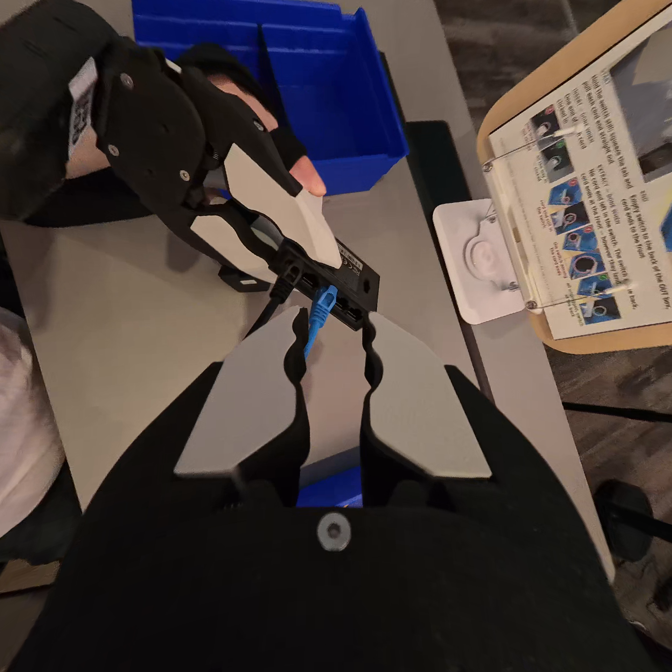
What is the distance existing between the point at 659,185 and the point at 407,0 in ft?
1.941

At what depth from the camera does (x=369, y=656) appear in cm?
3.7

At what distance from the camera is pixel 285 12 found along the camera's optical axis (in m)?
0.353

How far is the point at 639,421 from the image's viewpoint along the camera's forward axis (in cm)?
169.2

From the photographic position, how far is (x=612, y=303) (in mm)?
324

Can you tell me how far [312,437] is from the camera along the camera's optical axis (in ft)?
1.322

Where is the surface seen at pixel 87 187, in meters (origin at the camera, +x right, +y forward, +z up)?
(-0.293, 0.332, 0.175)

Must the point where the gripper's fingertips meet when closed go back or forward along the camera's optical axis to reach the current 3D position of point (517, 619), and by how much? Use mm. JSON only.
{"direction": "back", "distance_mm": 103}

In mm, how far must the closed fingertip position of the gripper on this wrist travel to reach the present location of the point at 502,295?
505

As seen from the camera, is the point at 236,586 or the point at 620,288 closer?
the point at 236,586

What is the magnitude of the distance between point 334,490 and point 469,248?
0.461 metres

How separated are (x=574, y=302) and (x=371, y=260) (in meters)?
0.274

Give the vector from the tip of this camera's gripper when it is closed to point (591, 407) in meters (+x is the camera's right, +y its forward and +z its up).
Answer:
(0.874, 0.821, -0.256)

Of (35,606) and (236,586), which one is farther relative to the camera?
(35,606)

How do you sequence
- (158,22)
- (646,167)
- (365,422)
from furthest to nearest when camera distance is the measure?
(158,22), (646,167), (365,422)

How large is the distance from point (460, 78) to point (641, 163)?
1.862 m

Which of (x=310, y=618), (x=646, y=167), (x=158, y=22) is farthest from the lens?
(x=158, y=22)

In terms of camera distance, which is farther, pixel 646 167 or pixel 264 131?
pixel 646 167

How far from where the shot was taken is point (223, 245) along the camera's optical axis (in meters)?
0.196

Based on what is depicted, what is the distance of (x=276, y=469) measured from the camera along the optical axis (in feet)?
0.224

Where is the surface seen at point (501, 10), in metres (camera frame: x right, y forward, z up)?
(1.042, 1.773, 2.045)

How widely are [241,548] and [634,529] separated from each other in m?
2.359

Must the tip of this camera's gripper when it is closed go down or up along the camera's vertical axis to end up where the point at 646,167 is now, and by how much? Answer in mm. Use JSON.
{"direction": "up", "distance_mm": 159}

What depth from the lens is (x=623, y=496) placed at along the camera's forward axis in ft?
4.767

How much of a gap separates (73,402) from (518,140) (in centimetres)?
61.9

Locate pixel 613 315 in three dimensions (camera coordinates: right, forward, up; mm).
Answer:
(320, 326, 24)

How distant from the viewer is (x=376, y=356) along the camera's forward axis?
0.097 m
